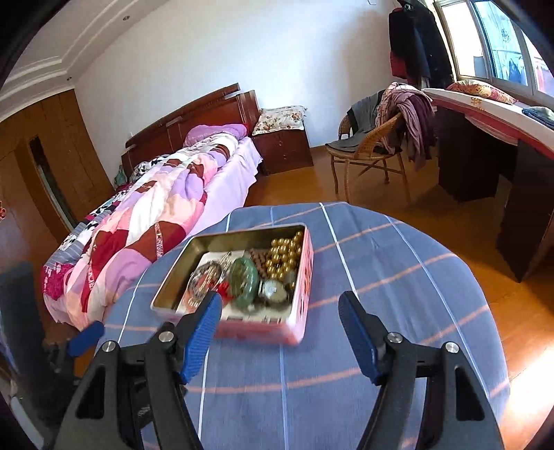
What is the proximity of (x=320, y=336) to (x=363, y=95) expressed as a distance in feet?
8.036

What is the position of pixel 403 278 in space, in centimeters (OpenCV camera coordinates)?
(14.3, 4.6, 21.2)

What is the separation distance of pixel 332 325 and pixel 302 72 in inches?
93.37

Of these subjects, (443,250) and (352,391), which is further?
(443,250)

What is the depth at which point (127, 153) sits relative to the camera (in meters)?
2.181

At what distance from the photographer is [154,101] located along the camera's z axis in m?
1.913

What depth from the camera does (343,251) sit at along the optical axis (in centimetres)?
27.9

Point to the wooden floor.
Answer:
(519,311)

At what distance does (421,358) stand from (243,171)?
1.609m

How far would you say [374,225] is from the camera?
29.0 centimetres

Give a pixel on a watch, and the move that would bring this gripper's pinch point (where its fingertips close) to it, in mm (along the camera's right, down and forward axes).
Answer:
[275, 290], offset (-6, 23, 111)

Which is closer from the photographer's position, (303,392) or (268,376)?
(303,392)

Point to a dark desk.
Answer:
(491, 162)

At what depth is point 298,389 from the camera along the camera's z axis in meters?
0.162

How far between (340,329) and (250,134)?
6.856 feet

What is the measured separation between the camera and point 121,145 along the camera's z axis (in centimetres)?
225.1

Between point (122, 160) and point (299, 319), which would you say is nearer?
point (299, 319)

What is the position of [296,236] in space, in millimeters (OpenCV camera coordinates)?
(23, -2, 279)

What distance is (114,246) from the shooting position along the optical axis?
0.710m

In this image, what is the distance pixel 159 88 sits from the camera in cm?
181.0
